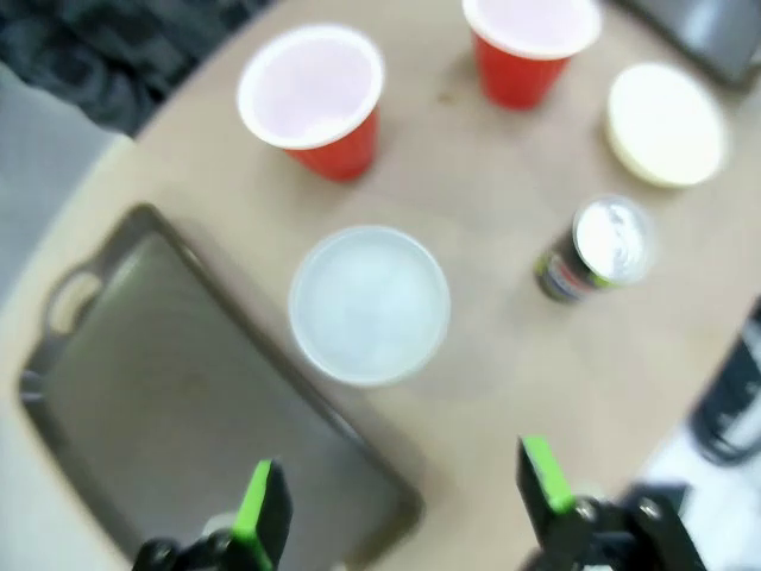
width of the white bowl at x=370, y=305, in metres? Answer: 0.11
